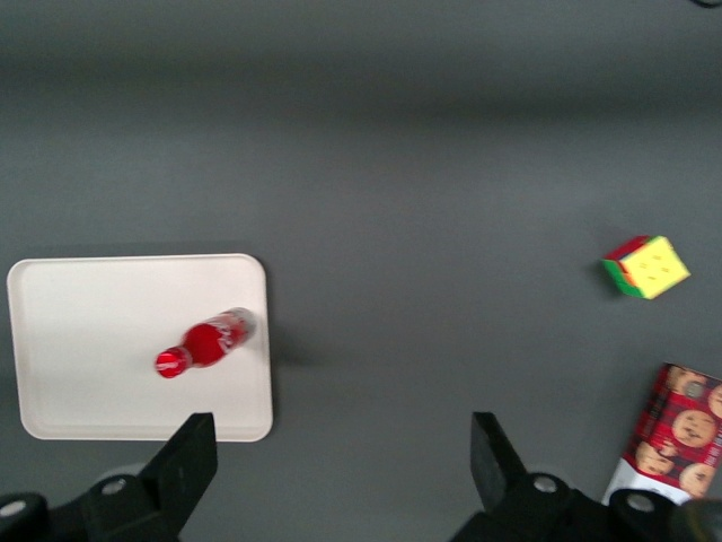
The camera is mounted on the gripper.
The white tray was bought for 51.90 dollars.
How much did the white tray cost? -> The white tray cost 51.90 dollars.
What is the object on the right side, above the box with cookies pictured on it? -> A colorful puzzle cube
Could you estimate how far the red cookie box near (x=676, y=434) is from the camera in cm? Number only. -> 54.3
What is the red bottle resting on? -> The red bottle is resting on a white tray.
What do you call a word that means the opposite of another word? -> An antonym
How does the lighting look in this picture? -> Dim, with soft shadows
